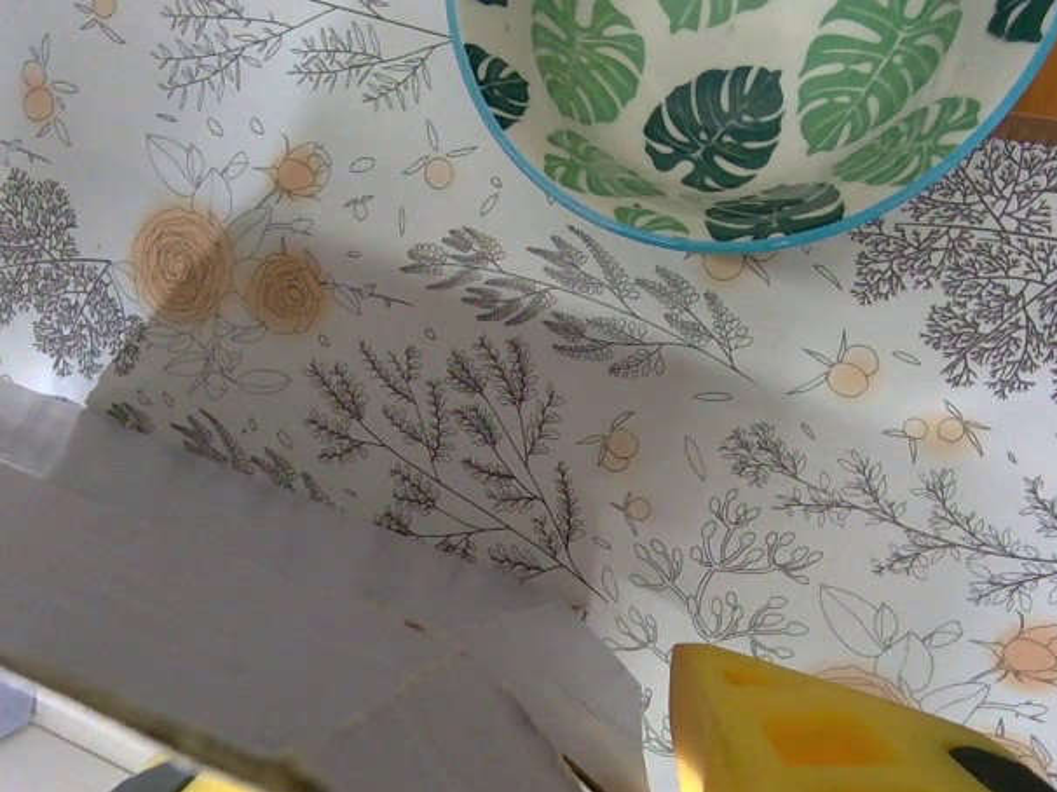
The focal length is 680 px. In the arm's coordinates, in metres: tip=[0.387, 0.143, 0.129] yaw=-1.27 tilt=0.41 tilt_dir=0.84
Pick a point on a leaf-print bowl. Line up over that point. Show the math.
Leaf-print bowl: pixel (700, 126)
Going straight down, the gripper lands at: (648, 502)
Error right in the image ≈ 0.016 m
Error up in the image ≈ 0.104 m
Image right, in the arm's axes = (cos(yaw), sin(yaw)) = (cos(-1.27), sin(-1.27)) = (0.296, -0.955)
Image up, in the arm's axes = (-sin(yaw), cos(yaw)) = (0.955, 0.296)
Move = error right × image right + error up × image up = 0.016 × (0.296, -0.955) + 0.104 × (0.955, 0.296) = (0.104, 0.016) m
Goal = tip + move = (0.387, 0.143) + (0.104, 0.016) = (0.491, 0.159) m
Length of the move = √(0.104² + 0.016²) = 0.105 m
Lined up before moving (within 0.02 m)? 0.105 ≥ 0.02, so no
